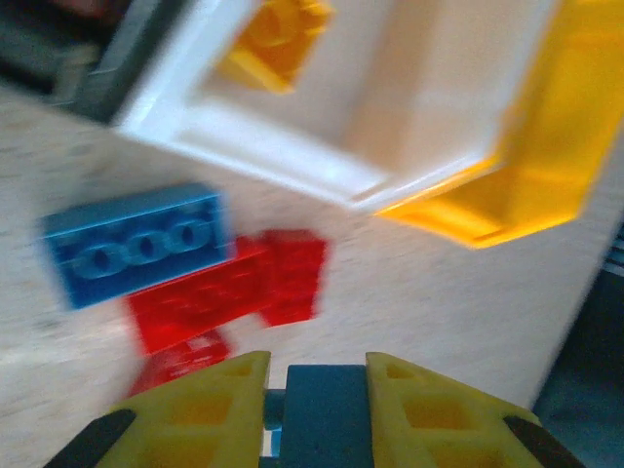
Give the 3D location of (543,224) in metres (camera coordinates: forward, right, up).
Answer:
(0.242, 0.149, 0.006)

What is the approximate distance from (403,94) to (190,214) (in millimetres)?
117

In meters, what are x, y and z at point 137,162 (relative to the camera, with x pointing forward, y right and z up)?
(0.153, -0.070, 0.029)

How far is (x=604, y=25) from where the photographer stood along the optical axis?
23.3cm

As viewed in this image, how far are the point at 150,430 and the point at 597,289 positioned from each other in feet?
2.28

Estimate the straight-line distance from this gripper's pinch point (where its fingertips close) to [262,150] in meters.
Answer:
0.08

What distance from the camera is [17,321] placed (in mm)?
148

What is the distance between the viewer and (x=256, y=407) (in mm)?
73

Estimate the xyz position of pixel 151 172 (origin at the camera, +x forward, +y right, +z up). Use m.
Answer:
(0.157, -0.067, 0.026)

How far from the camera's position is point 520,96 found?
15.0 cm

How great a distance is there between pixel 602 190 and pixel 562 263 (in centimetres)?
9.9

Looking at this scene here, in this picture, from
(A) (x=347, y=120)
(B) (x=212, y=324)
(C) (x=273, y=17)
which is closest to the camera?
(C) (x=273, y=17)

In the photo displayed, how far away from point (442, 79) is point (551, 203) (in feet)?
0.41

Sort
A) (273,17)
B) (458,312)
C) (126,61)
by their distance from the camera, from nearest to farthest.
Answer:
1. (126,61)
2. (273,17)
3. (458,312)

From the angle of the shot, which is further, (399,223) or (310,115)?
(399,223)

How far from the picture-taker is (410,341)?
321mm

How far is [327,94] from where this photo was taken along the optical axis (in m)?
0.19

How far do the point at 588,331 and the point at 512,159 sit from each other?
0.47 meters

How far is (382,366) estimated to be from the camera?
0.08 m

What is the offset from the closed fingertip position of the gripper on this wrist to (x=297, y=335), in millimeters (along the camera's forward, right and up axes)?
(147, -10, -31)

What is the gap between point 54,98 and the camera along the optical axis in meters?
0.10

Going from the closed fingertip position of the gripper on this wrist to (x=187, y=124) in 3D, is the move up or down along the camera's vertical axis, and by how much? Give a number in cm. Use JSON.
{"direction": "up", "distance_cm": 6.9}

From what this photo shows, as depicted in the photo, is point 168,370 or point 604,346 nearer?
point 168,370

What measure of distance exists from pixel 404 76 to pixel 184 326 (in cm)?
15.8

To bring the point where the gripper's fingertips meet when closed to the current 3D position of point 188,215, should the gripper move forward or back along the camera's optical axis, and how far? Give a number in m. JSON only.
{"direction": "forward", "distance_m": 0.058}

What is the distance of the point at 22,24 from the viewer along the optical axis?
0.09 m

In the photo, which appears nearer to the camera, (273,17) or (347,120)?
(273,17)
